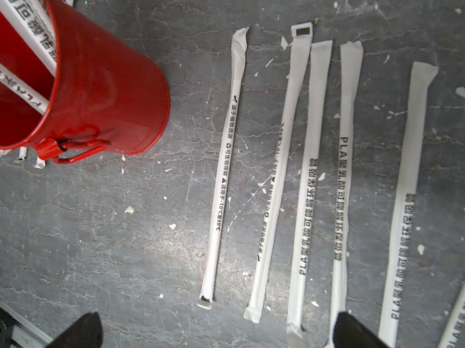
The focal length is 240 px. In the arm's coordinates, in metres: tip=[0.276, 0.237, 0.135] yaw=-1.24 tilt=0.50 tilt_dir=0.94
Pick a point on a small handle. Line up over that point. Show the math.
Small handle: pixel (98, 145)
Where the gripper would land: (263, 241)
Offset right in the picture: about -0.105 m
Offset up in the picture: about 0.072 m
Picture right, in the arm's axes = (cos(yaw), sin(yaw)) = (cos(-1.24), sin(-1.24)) = (0.325, -0.946)
Picture up, in the arm's axes = (-sin(yaw), cos(yaw)) = (0.946, 0.325)
Move = offset right * picture right + offset up * picture up = -0.105 * (0.325, -0.946) + 0.072 * (0.946, 0.325) = (0.034, 0.123) m
Target = tip + move = (0.276, 0.237) + (0.034, 0.123) = (0.310, 0.360) m
Length of the move = sqrt(0.034^2 + 0.123^2) = 0.128 m
Lined up before the move (within 0.02 m)? 0.128 >= 0.02, so no
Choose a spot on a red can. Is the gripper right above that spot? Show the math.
Red can: pixel (107, 91)
Where the gripper would land: (263, 241)
Offset right in the picture: about -0.091 m
Offset up in the picture: about 0.103 m
Picture right, in the arm's axes = (cos(yaw), sin(yaw)) = (cos(-1.24), sin(-1.24)) = (0.325, -0.946)
Picture up, in the arm's axes = (-sin(yaw), cos(yaw)) = (0.946, 0.325)
Move = offset right * picture right + offset up * picture up = -0.091 * (0.325, -0.946) + 0.103 * (0.946, 0.325) = (0.068, 0.120) m
Target = tip + move = (0.276, 0.237) + (0.068, 0.120) = (0.344, 0.357) m
Length of the move = sqrt(0.068^2 + 0.120^2) = 0.138 m
Lined up (within 0.02 m)? 0.138 >= 0.02, so no
